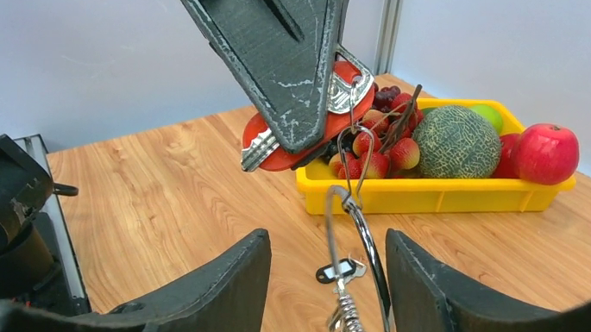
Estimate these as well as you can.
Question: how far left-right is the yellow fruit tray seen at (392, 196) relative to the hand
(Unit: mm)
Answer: 83 millimeters to the right.

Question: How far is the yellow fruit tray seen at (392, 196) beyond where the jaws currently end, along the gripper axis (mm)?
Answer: 218 millimeters.

